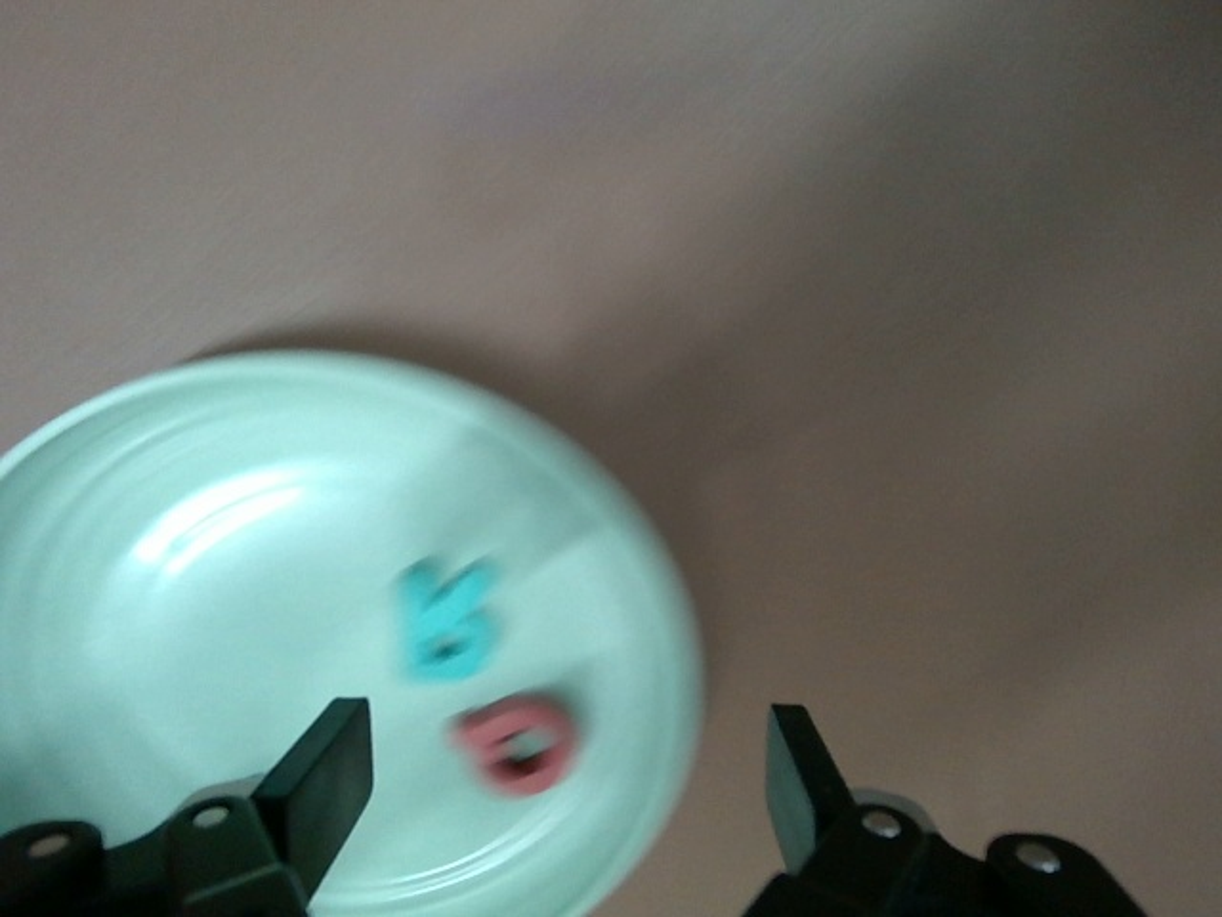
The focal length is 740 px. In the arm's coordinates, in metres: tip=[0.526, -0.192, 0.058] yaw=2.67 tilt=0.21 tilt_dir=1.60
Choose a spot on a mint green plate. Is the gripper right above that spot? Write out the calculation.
Mint green plate: pixel (214, 526)
Spot straight below the gripper: (561, 625)
Offset right in the image ≈ -0.094 m
Offset up in the image ≈ 0.036 m
Image right, in the arm's axes = (cos(yaw), sin(yaw)) = (cos(2.67), sin(2.67)) = (-0.891, 0.454)
Image up, in the arm's axes = (-sin(yaw), cos(yaw)) = (-0.454, -0.891)
Move = offset right × image right + offset up × image up = -0.094 × (-0.891, 0.454) + 0.036 × (-0.454, -0.891) = (0.067, -0.075) m
Target = tip + move = (0.526, -0.192) + (0.067, -0.075) = (0.593, -0.267) m
Length of the move = √(0.067² + (-0.075)²) = 0.101 m
Lined up (within 0.02 m)? 0.101 ≥ 0.02, so no
